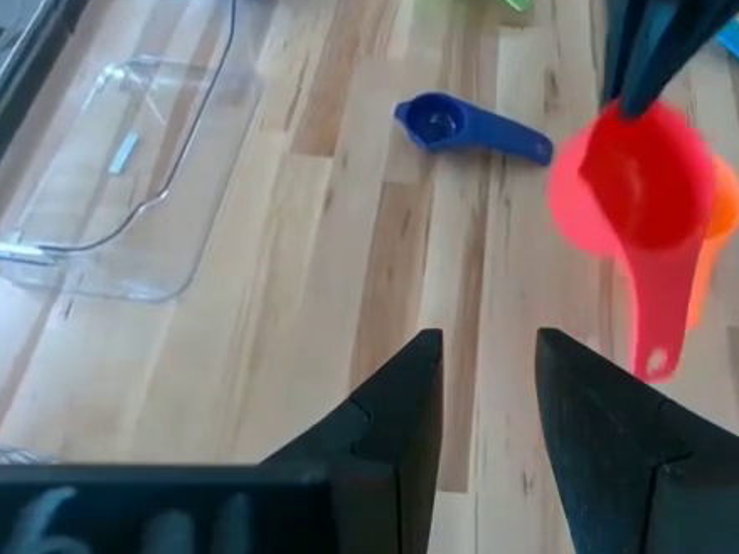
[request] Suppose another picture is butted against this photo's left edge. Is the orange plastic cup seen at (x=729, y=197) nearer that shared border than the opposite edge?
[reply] No
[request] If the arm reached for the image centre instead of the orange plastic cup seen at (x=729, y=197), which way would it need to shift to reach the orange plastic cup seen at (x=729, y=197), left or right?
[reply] Right
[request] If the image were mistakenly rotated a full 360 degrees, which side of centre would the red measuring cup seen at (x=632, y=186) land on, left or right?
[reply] Right
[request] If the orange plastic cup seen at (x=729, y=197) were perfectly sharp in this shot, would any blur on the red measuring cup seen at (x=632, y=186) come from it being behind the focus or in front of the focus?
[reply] In front of the focus
